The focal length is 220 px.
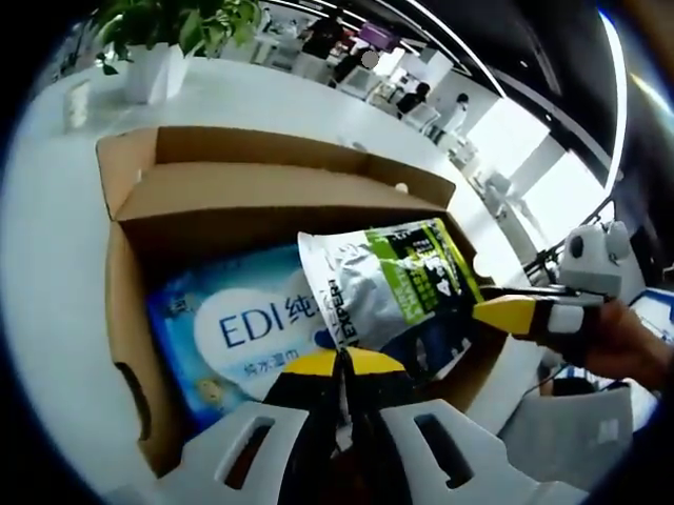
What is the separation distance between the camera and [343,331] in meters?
0.125

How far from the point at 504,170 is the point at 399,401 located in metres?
5.570

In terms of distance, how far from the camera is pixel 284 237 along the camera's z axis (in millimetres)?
139

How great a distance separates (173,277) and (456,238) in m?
0.262

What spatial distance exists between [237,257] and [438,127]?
12.172ft

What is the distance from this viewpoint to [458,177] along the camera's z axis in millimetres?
835

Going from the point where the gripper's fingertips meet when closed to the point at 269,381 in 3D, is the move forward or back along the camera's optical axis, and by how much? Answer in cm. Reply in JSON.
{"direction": "back", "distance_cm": 2.3}

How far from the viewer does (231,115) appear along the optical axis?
30.7 centimetres

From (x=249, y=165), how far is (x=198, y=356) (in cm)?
18.9

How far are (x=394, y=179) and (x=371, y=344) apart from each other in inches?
9.38

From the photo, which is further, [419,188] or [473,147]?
[473,147]

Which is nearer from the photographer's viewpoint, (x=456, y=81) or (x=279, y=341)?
(x=279, y=341)

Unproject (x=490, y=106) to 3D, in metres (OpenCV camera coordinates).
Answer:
(3.667, -3.652, 3.834)

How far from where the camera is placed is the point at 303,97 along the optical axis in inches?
20.86

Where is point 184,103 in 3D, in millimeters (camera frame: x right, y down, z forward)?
(-303, -280, 268)

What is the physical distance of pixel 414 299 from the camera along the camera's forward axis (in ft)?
0.490

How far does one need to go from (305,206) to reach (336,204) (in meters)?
0.023

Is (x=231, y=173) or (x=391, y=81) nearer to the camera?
(x=231, y=173)

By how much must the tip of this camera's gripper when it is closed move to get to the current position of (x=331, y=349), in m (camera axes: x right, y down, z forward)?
(-0.005, 0.007, -0.003)

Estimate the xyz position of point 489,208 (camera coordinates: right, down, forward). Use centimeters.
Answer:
(249.4, -73.8, 323.0)

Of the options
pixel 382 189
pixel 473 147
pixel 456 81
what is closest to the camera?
pixel 382 189

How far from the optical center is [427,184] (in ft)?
0.861

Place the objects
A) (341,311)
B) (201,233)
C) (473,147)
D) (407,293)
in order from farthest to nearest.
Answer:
1. (473,147)
2. (407,293)
3. (341,311)
4. (201,233)

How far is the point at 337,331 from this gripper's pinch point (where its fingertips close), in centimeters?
0.4

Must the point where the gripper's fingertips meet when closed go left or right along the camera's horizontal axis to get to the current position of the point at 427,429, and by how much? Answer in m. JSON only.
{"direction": "right", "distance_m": 0.028}

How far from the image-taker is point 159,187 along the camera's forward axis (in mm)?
101

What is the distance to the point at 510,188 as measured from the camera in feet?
10.875
